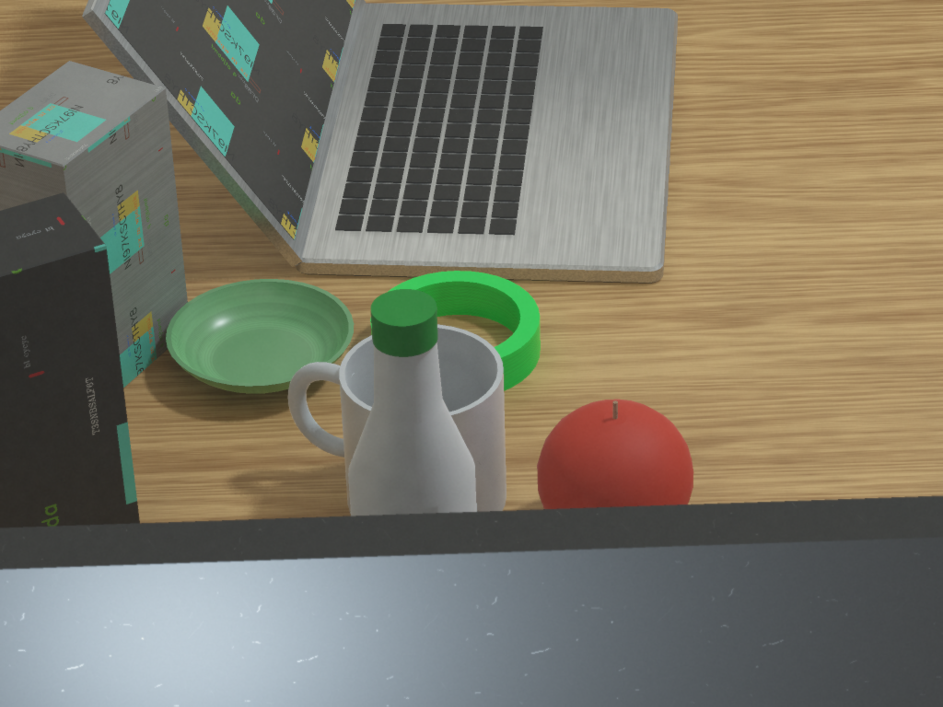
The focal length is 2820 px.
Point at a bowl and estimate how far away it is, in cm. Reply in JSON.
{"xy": [258, 333], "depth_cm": 166.2}
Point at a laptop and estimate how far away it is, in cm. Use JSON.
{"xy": [424, 129], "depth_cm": 183.2}
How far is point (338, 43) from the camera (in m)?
1.91
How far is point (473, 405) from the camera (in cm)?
146.2
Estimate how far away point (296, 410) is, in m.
1.53
